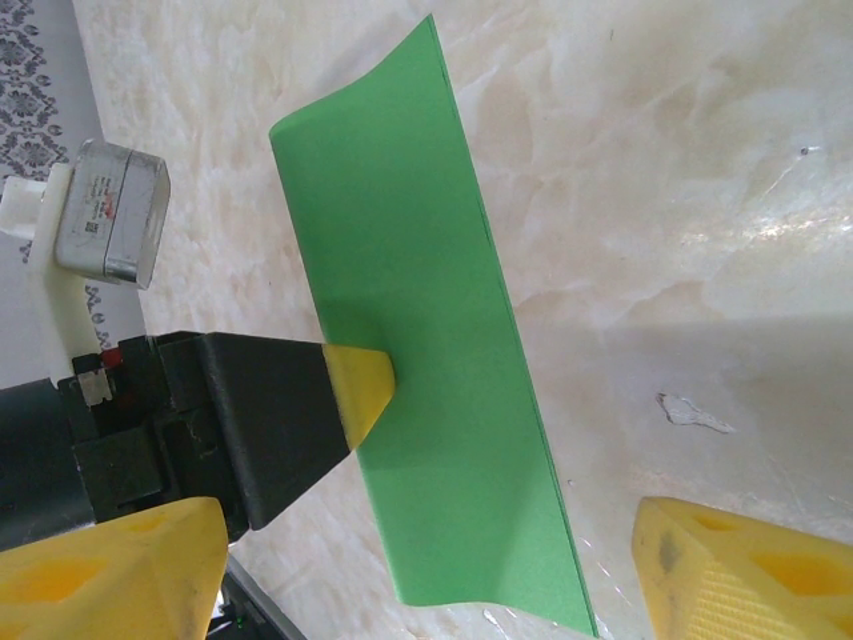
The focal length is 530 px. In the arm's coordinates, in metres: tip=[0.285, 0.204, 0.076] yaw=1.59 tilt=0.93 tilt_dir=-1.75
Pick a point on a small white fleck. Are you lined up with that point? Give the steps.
Small white fleck: at (693, 414)
Where the gripper would land, going straight down: (637, 419)
Offset right in the picture ≈ 0.013 m
Offset up in the picture ≈ 0.007 m
Picture right, in the arm's axes = (cos(yaw), sin(yaw)) = (cos(1.59), sin(1.59)) = (-0.019, 1.000)
Picture up, in the arm's axes = (-sin(yaw), cos(yaw)) = (-1.000, -0.019)
Move = offset right × picture right + offset up × picture up = 0.013 × (-0.019, 1.000) + 0.007 × (-1.000, -0.019) = (-0.007, 0.013) m
Target = tip + move = (0.285, 0.204) + (-0.007, 0.013) = (0.278, 0.217) m
Length of the move = √((-0.007)² + 0.013²) = 0.015 m
Lined up (within 0.02 m)? 0.015 < 0.02, so yes
